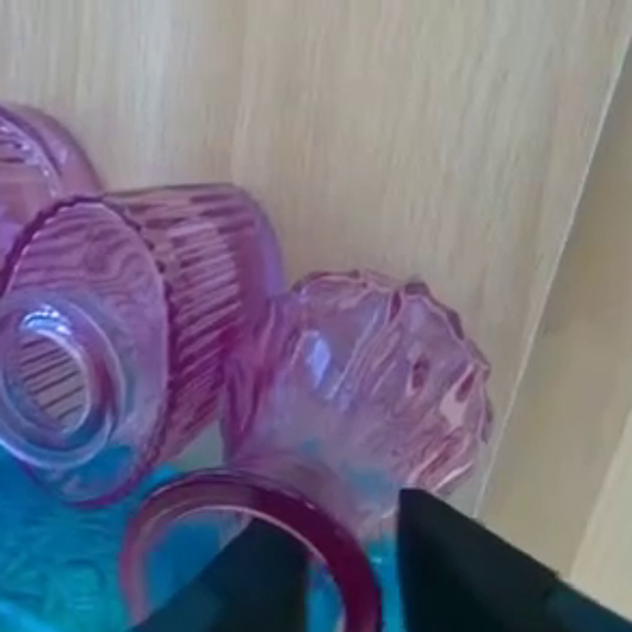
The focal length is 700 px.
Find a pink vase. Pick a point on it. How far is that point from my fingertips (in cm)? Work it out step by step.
Where the fingertips would meet: pixel (349, 518), depth: about 11.0 cm
Pink vase: pixel (141, 279), depth: about 13.2 cm
Ahead = object depth - fingertip depth = 13.2 - 11.0 = 2.2 cm
Right of the fingertips: about -3.7 cm
Down from the fingertips: about -4.1 cm
Distance = sqrt(ahead^2 + right^2 + down^2) = sqrt(2.2^2 + (-3.7)^2 + (-4.1)^2) = 5.9 cm
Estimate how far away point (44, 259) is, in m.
0.131
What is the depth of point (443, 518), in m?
0.093
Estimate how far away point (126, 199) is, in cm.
14.0
